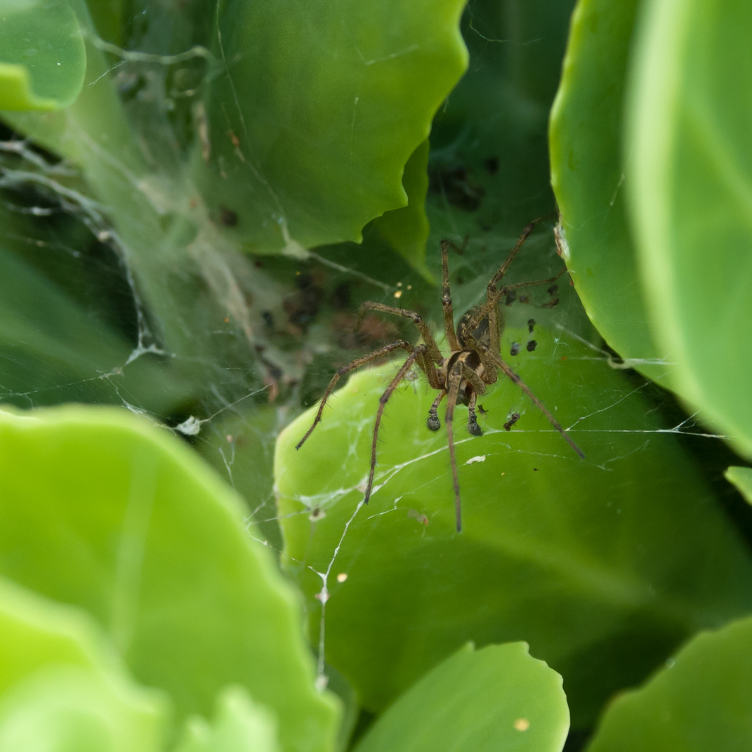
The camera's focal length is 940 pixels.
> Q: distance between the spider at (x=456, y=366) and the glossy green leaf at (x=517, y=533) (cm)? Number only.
3.1
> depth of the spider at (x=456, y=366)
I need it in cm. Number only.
10.9
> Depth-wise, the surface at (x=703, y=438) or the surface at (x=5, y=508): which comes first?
surface at (x=5, y=508)
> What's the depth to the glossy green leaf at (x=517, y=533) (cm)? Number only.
8.2
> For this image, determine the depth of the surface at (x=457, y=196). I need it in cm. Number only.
9.8
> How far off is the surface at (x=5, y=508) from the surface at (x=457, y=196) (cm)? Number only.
5.6
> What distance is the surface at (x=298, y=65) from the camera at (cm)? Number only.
8.1
